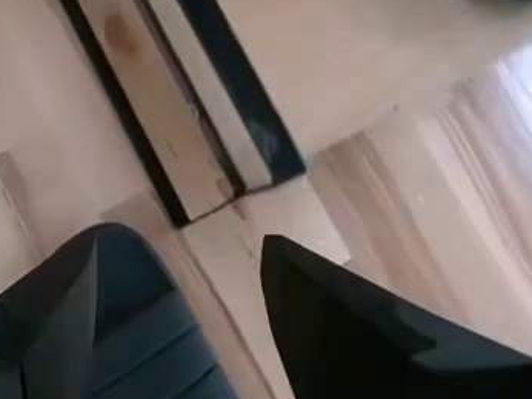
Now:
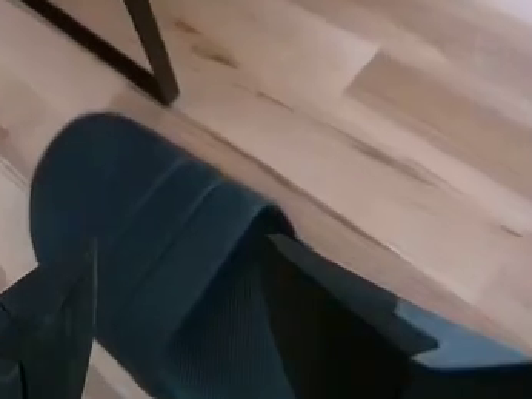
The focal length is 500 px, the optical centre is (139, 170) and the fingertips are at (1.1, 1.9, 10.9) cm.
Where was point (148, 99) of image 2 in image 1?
[162, 212]
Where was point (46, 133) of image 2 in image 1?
[62, 203]
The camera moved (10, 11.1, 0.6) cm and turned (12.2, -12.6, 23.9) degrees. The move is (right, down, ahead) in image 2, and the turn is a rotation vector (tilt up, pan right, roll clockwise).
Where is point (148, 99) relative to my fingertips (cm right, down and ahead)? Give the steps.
Match in image 1: (162, 212)
Lens distortion: small
Without the rotation = (162, 212) rotated by (-12.2, 12.6, -23.9) degrees = (315, 286)
Parallax in y = 286 - 99 = 187 px
Pixels from centre = 286 - 170 = 116 px
Depth = (focal length * move down - pixels from centre * move ahead) / parallax = (500 * 11.1 - 116 * 0.6) / 187 = (5550 - 69.6) / 187 = 5480.4 / 187 = 29.3 cm
Right of the camera = (x - centre x) * depth / focal length = (148 - 139) * 29.3 / 500 = 0.5 cm
Down from the camera = (y - centre y) * depth / focal length = (99 - 170) * 29.3 / 500 = -4.2 cm
Offset = (right, down, depth) - fingertips = (0.5, -4.2, 29.3) - (1.1, 1.9, 10.9) = (-0.6, -6.1, 18.4) cm
Between the fingers? no
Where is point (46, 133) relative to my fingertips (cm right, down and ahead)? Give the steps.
Match in image 1: (62, 203)
Lens distortion: small
Without the rotation = (62, 203) rotated by (-12.2, 12.6, -23.9) degrees = (212, 317)
Parallax in y = 317 - 133 = 184 px
Pixels from centre = 317 - 170 = 147 px
Depth = (focal length * move down - pixels from centre * move ahead) / parallax = (500 * 11.1 - 147 * 0.6) / 184 = (5550 - 88.2) / 184 = 5461.8 / 184 = 29.7 cm
Right of the camera = (x - centre x) * depth / focal length = (46 - 139) * 29.7 / 500 = -5.5 cm
Down from the camera = (y - centre y) * depth / focal length = (133 - 170) * 29.7 / 500 = -2.2 cm
Offset = (right, down, depth) - fingertips = (-5.5, -2.2, 29.7) - (1.1, 1.9, 10.9) = (-6.6, -4.1, 18.8) cm
Between the fingers? no
